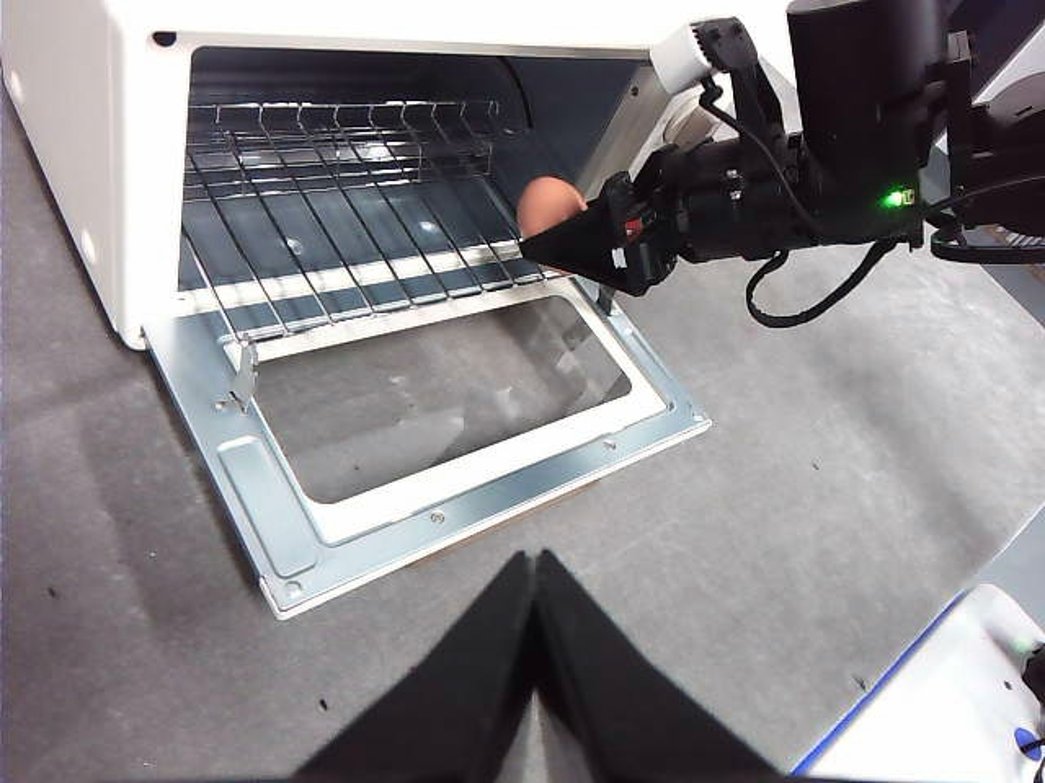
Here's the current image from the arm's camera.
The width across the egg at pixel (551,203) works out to 4.1 centimetres.
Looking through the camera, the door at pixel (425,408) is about 45.3 centimetres away.
